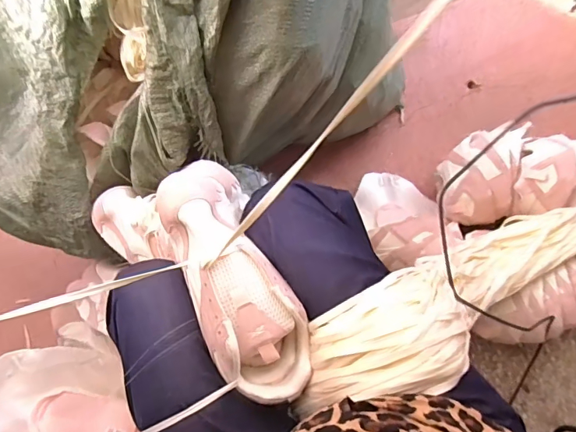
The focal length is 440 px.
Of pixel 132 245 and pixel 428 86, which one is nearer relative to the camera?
pixel 132 245

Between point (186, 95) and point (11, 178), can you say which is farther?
point (11, 178)

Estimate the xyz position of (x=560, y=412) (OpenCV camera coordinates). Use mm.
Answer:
(517, 374, 864)

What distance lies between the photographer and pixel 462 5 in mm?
1097

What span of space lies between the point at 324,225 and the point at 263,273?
9.1cm

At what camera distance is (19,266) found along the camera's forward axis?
98.4cm

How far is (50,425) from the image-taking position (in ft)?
1.757

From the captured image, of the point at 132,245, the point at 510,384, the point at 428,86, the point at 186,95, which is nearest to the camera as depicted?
the point at 186,95

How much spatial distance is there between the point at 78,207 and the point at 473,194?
67.9 cm

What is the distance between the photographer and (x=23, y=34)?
66.3cm

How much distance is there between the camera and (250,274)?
44.8cm

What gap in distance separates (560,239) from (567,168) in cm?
12.7

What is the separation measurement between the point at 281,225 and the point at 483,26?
903 mm

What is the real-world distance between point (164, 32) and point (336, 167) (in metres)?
0.543

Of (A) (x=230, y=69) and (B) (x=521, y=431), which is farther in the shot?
(A) (x=230, y=69)

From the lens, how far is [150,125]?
58.1 centimetres

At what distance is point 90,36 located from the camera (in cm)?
61.4

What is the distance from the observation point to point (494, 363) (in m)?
0.884

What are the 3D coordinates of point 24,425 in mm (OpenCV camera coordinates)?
(-323, 256, 525)

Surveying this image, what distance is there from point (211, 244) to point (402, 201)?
574 millimetres

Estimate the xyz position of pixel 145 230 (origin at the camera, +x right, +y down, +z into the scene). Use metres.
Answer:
(-0.199, 0.020, 0.605)

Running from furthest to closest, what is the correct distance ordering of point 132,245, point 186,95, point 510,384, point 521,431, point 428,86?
point 428,86 > point 510,384 > point 132,245 > point 186,95 > point 521,431

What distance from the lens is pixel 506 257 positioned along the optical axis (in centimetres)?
75.9
